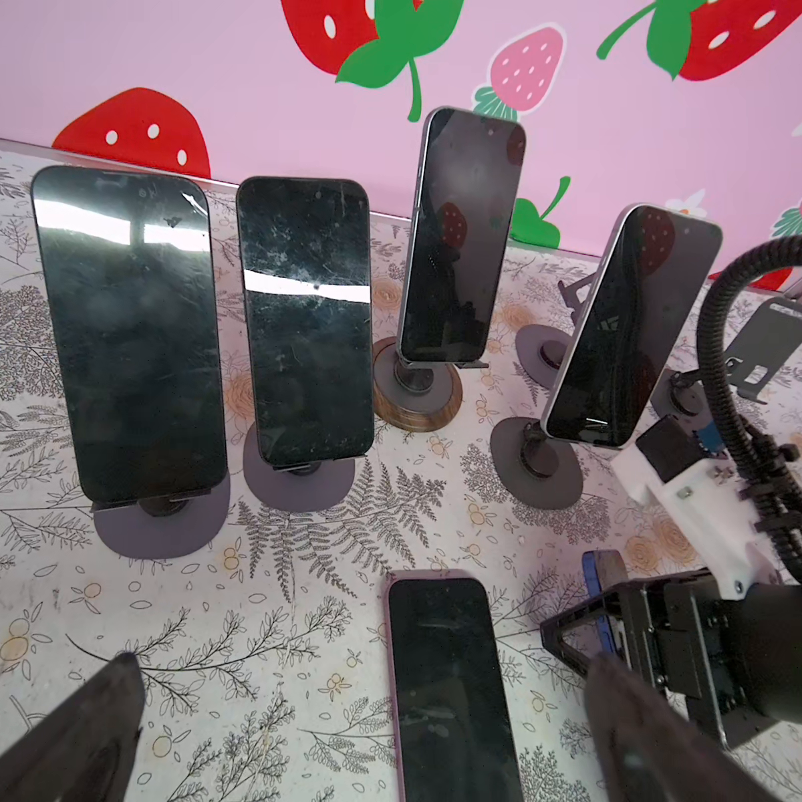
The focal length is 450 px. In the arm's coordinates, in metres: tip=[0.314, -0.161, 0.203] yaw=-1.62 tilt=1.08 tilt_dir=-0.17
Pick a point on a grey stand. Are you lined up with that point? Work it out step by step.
Grey stand: pixel (311, 488)
Where the gripper would land, going straight down: (284, 726)
Error right in the picture ≈ 0.006 m
Error up in the picture ≈ 0.135 m
Picture right, in the arm's axes = (cos(yaw), sin(yaw)) = (cos(-1.62), sin(-1.62)) = (-0.049, -0.999)
Picture up, in the arm's axes = (-sin(yaw), cos(yaw)) = (0.999, -0.049)
Move = error right × picture right + error up × picture up = 0.006 × (-0.049, -0.999) + 0.135 × (0.999, -0.049) = (0.135, -0.013) m
New position = tip + move = (0.314, -0.161) + (0.135, -0.013) = (0.449, -0.174) m
Distance to move = √(0.135² + (-0.013)²) = 0.136 m
Lined up (within 0.02 m)? 0.136 ≥ 0.02, so no
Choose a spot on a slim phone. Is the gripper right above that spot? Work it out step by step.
Slim phone: pixel (302, 218)
Where the gripper would land, going straight down: (284, 726)
Error right in the picture ≈ -0.023 m (measured in the arm's xy plane; from this camera angle, the point appears right of the landing spot)
Error up in the picture ≈ 0.206 m
Picture right, in the arm's axes = (cos(yaw), sin(yaw)) = (cos(-1.62), sin(-1.62)) = (-0.049, -0.999)
Picture up, in the arm's axes = (-sin(yaw), cos(yaw)) = (0.999, -0.049)
Move = error right × picture right + error up × picture up = -0.023 × (-0.049, -0.999) + 0.206 × (0.999, -0.049) = (0.207, 0.013) m
New position = tip + move = (0.314, -0.161) + (0.207, 0.013) = (0.521, -0.148) m
Distance to move = √(0.207² + 0.013²) = 0.207 m
Lined up (within 0.02 m)? 0.207 ≥ 0.02, so no
